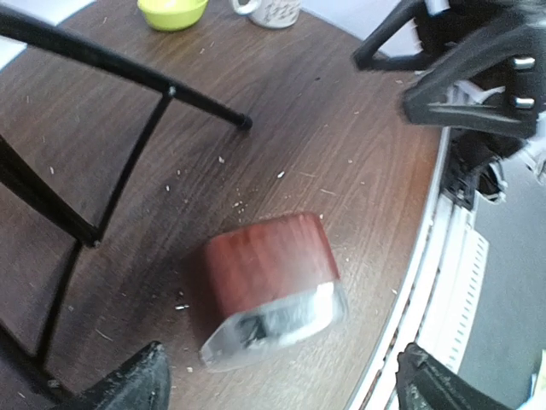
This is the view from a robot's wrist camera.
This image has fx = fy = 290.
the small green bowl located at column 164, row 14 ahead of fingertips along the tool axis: 0.352 m
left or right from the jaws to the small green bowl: Left
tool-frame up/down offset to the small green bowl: 0.215 m up
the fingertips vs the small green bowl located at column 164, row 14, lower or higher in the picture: Lower
